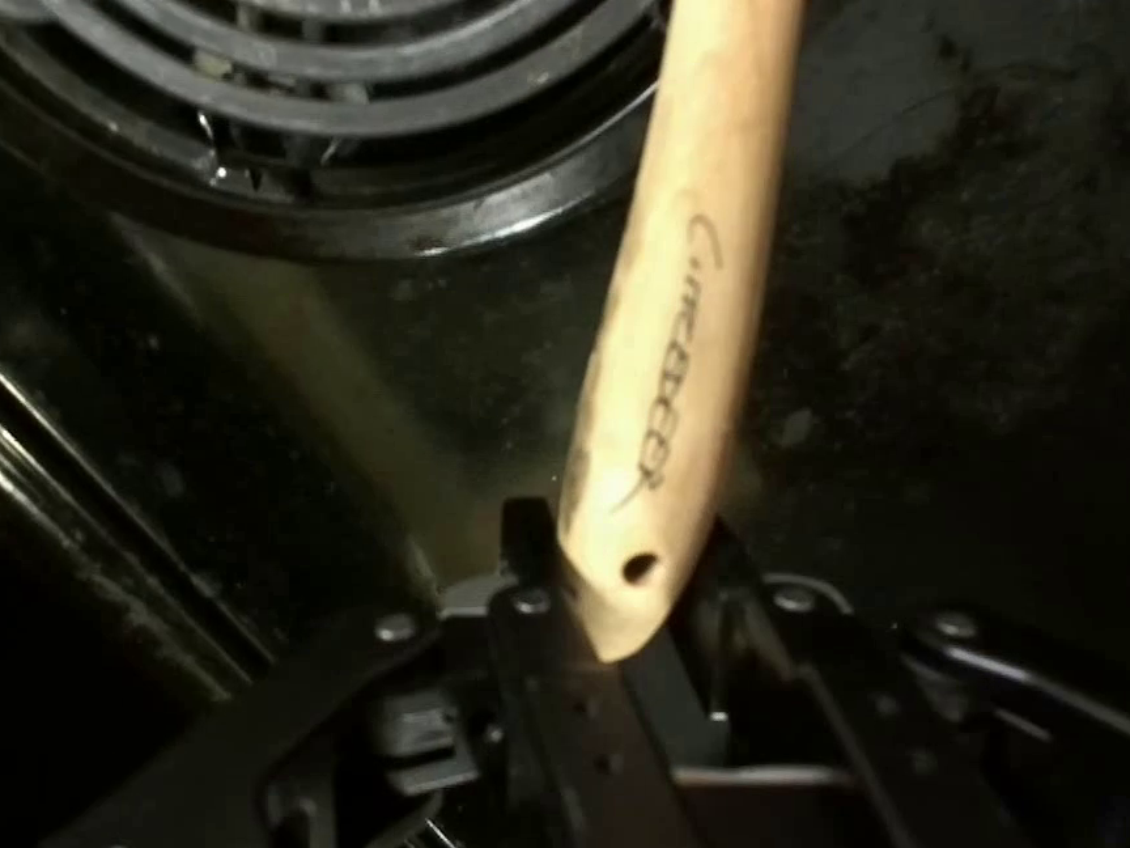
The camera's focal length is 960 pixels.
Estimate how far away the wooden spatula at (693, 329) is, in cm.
13.7
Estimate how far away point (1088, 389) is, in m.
0.26
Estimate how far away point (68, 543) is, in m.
0.26
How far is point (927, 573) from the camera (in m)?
0.29
